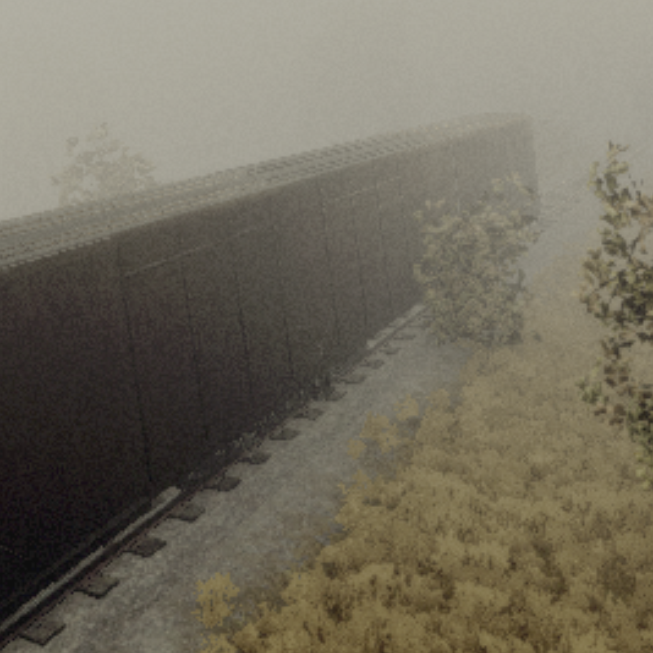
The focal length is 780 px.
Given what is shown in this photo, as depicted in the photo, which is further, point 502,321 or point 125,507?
point 502,321

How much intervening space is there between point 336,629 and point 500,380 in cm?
877

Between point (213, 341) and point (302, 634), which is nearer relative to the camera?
point (302, 634)

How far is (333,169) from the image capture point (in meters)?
15.5

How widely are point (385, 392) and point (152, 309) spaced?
8.03 meters

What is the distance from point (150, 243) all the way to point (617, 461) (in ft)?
27.8

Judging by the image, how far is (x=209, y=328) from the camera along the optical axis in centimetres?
1198

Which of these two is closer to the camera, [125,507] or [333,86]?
[125,507]

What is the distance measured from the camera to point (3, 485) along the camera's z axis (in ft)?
28.2

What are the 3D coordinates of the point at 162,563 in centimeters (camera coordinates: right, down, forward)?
(-241, 328, 1168)

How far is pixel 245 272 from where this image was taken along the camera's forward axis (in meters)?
12.8

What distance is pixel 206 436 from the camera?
11982mm

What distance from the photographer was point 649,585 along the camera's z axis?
11.6 meters

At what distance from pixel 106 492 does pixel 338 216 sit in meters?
7.75

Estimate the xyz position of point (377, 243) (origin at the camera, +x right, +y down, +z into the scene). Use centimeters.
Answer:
(103, -190, 1752)

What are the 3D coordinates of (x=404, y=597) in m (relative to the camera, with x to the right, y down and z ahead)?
(0.91, 3.50, 11.68)

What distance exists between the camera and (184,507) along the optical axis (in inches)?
513

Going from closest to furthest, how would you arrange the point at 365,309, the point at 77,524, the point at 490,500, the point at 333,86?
the point at 77,524, the point at 490,500, the point at 365,309, the point at 333,86

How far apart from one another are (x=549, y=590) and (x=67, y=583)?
6371mm

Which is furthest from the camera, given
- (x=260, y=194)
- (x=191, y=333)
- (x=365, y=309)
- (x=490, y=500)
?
(x=365, y=309)

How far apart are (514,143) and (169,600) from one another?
21.1 metres

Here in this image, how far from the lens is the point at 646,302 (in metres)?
9.41
